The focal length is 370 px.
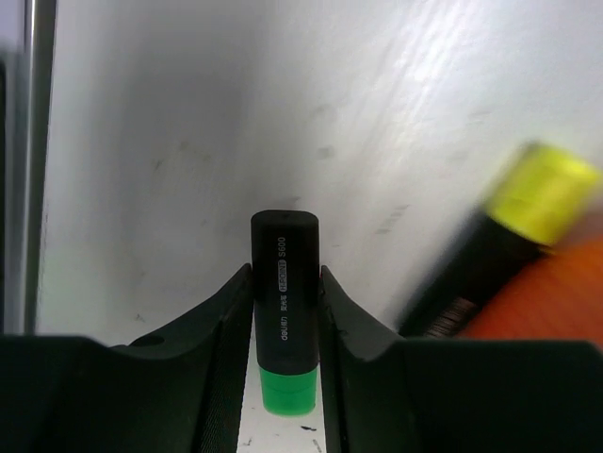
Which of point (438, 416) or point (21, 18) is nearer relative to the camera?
point (438, 416)

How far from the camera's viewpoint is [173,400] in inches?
2.14

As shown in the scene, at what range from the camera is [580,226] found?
0.506 ft

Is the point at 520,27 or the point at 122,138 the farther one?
the point at 122,138

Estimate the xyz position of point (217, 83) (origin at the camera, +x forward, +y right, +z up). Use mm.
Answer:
(134, -31, 54)

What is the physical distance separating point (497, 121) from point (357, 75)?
2.20 inches

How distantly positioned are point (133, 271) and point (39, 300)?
55 mm

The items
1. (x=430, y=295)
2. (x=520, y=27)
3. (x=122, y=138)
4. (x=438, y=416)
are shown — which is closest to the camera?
(x=438, y=416)

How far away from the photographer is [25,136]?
5.69 inches

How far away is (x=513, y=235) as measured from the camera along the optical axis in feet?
0.47

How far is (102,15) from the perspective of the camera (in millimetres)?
126

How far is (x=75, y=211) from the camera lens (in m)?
0.16

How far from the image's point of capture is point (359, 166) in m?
0.15

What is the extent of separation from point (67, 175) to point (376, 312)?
5.90 inches

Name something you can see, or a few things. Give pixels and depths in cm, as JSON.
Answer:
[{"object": "yellow marker", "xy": [545, 192], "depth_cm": 13.6}, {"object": "green-black marker", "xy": [285, 245], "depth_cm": 12.8}]

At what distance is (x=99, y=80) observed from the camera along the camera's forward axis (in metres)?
0.14

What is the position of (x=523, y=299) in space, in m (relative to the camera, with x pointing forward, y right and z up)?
(0.140, 0.085, -0.026)

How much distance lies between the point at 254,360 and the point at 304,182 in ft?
0.33
